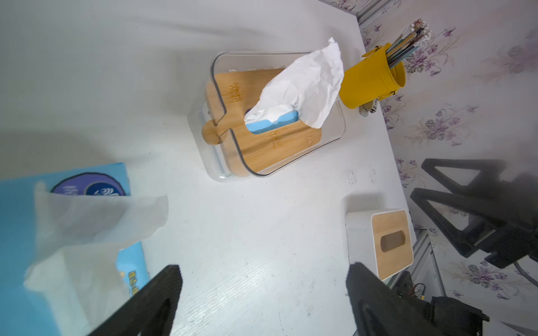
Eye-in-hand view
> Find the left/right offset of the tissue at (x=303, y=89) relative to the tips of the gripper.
Probably 5.0 cm to the right.
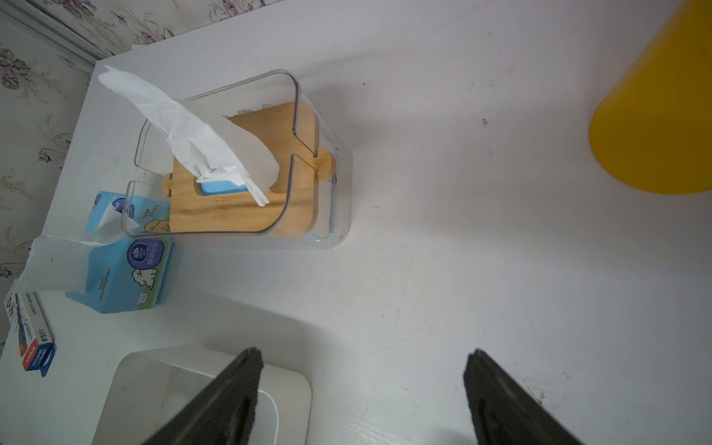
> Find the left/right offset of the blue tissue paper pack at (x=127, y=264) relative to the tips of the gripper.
Probably 28.3 cm to the left.
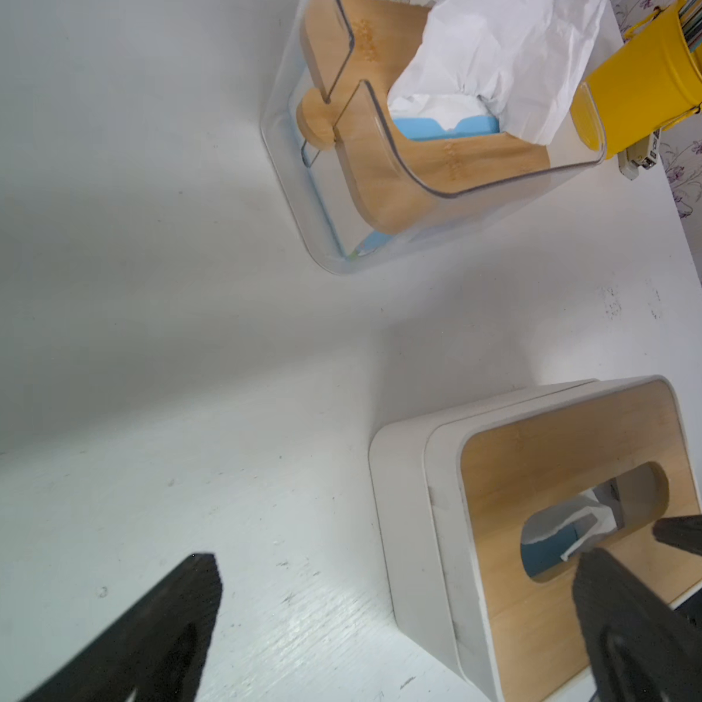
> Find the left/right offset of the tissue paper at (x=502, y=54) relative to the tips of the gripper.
Probably 6.1 cm to the right.
